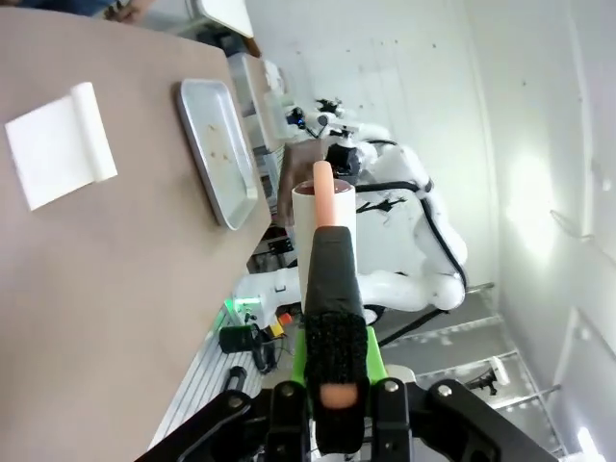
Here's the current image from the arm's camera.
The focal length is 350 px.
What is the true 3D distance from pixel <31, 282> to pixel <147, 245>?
0.2 m

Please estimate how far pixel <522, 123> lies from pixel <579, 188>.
1.0 m

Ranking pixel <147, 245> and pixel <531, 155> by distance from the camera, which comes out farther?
Pixel <531, 155>

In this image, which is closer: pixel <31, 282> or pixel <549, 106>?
Pixel <31, 282>

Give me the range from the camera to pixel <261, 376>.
1.1 m

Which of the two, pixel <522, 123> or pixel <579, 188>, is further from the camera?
Pixel <522, 123>

